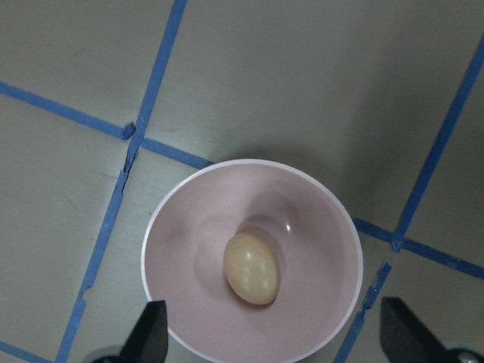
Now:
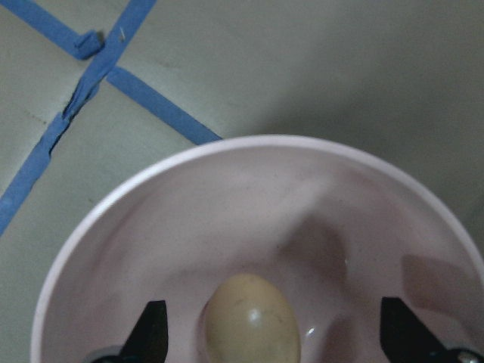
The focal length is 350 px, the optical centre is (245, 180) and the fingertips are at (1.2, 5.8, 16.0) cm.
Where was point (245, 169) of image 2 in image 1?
[224, 177]
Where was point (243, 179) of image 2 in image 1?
[226, 183]
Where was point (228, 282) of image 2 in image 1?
[231, 239]
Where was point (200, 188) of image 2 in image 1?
[204, 193]
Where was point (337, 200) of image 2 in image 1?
[276, 187]
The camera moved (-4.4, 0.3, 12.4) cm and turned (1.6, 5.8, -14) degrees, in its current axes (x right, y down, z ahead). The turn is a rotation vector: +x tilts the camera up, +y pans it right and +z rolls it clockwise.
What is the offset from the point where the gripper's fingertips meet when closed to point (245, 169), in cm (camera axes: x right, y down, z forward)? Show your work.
Match in image 1: (224, 177)
Lens distortion: small
Without the rotation = (224, 177) rotated by (-1.6, -5.8, 14) degrees = (189, 177)
Parallax in x = 189 − 245 = -56 px
Pixels from centre = 189 − 245 = -56 px
Depth = (focal length × move right − pixels from centre × move ahead) / parallax = (350 × (-4.4) − (-56) × 12.4) / (-56) = (-1540 − (-694.4)) / (-56) = -845.6 / (-56) = 15.1 cm
Right of the camera = (x − centre x) × depth / focal length = (245 − 245) × 15.1 / 350 = 0.0 cm
Down from the camera = (y − centre y) × depth / focal length = (169 − 180) × 15.1 / 350 = -0.5 cm
Offset = (right, down, depth) − fingertips = (0.0, -0.5, 15.1) − (1.2, 5.8, 16.0) = (-1.2, -6.3, -0.9) cm
Between the fingers? no
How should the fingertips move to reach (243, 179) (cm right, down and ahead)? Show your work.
Match in image 1: (226, 183)
Lens distortion: small
Without the rotation = (226, 183) rotated by (-1.6, -5.8, 14) degrees = (189, 184)
Parallax in x = 189 − 243 = -54 px
Pixels from centre = 189 − 245 = -56 px
Depth = (focal length × move right − pixels from centre × move ahead) / parallax = (350 × (-4.4) − (-56) × 12.4) / (-54) = (-1540 − (-694.4)) / (-54) = -845.6 / (-54) = 15.7 cm
Right of the camera = (x − centre x) × depth / focal length = (243 − 245) × 15.7 / 350 = -0.1 cm
Down from the camera = (y − centre y) × depth / focal length = (179 − 180) × 15.7 / 350 = 0.0 cm
Offset = (right, down, depth) − fingertips = (-0.1, 0.0, 15.7) − (1.2, 5.8, 16.0) = (-1.3, -5.8, -0.3) cm
Between the fingers? no
